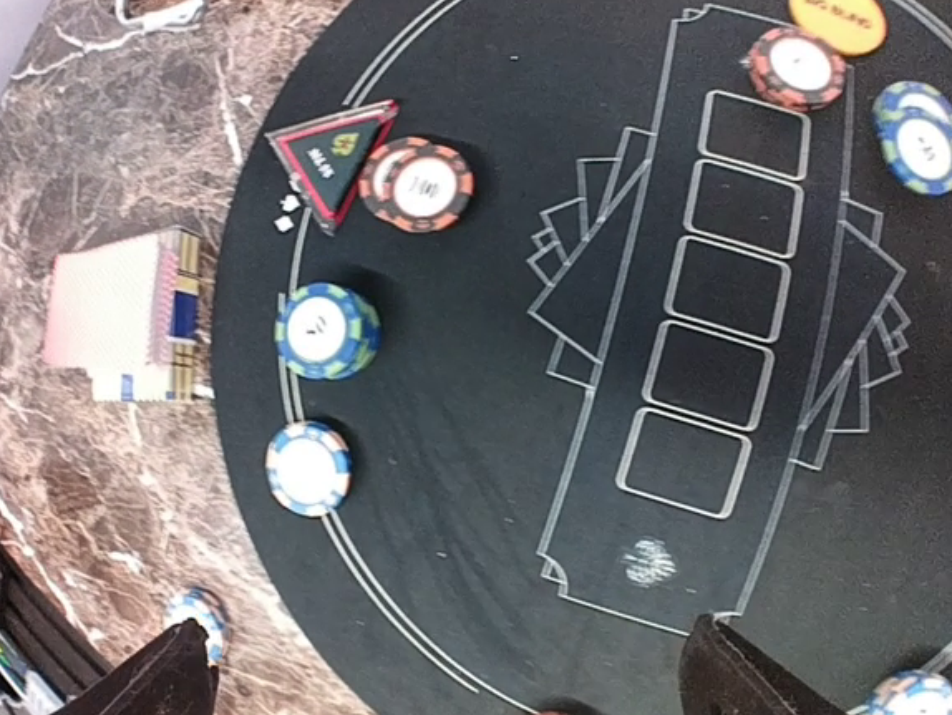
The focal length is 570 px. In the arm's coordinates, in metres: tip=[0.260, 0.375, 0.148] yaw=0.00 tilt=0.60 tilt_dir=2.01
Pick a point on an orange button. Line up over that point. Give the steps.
Orange button: pixel (835, 10)
Going straight down, the gripper lands at: (540, 532)
Error right in the picture ~ 0.157 m
Error up in the picture ~ 0.230 m
Picture right, in the arm's axes = (cos(yaw), sin(yaw)) = (cos(0.00), sin(0.00)) = (1.000, 0.000)
Picture up, in the arm's axes = (-sin(yaw), cos(yaw)) = (0.000, 1.000)
Move = error right * picture right + error up * picture up = 0.157 * (1.000, 0.000) + 0.230 * (0.000, 1.000) = (0.157, 0.230) m
New position = tip + move = (0.260, 0.375) + (0.157, 0.230) = (0.417, 0.605) m
Length of the move = sqrt(0.157**2 + 0.230**2) = 0.278 m
Lined up already (within 0.02 m)? 0.278 >= 0.02, so no
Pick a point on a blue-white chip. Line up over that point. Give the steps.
Blue-white chip: pixel (307, 457)
Going straight down, the gripper lands at: (540, 532)
Error right in the picture ~ -0.099 m
Error up in the picture ~ 0.030 m
Picture right, in the arm's axes = (cos(yaw), sin(yaw)) = (cos(0.00), sin(0.00)) = (1.000, 0.000)
Picture up, in the arm's axes = (-sin(yaw), cos(yaw)) = (0.000, 1.000)
Move = error right * picture right + error up * picture up = -0.099 * (1.000, 0.000) + 0.030 * (0.000, 1.000) = (-0.099, 0.030) m
New position = tip + move = (0.260, 0.375) + (-0.099, 0.030) = (0.161, 0.405) m
Length of the move = sqrt((-0.099)**2 + 0.030**2) = 0.103 m
Lined up already (within 0.02 m)? 0.103 >= 0.02, so no
